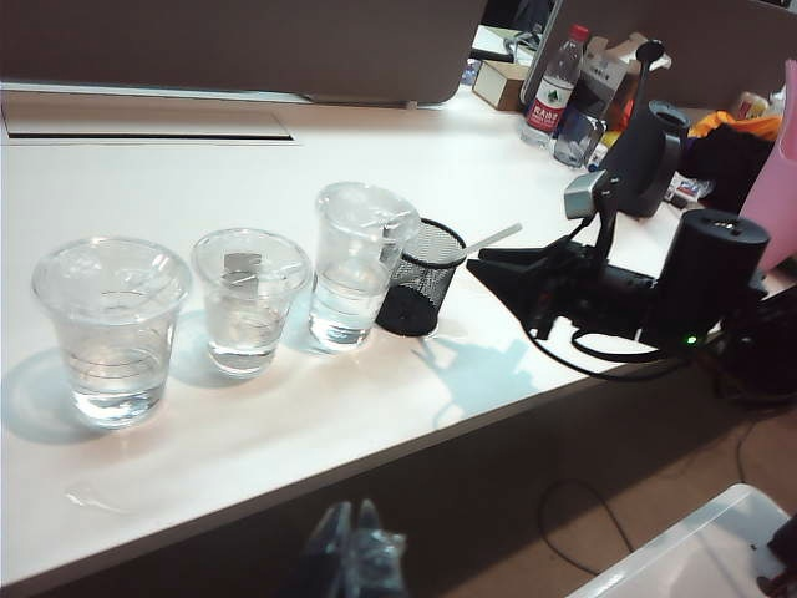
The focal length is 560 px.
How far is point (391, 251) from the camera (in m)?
0.50
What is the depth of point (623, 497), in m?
1.53
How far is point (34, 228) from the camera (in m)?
0.59
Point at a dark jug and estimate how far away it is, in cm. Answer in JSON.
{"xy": [645, 155], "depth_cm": 100.6}
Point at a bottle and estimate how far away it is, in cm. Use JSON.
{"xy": [561, 77], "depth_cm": 117.3}
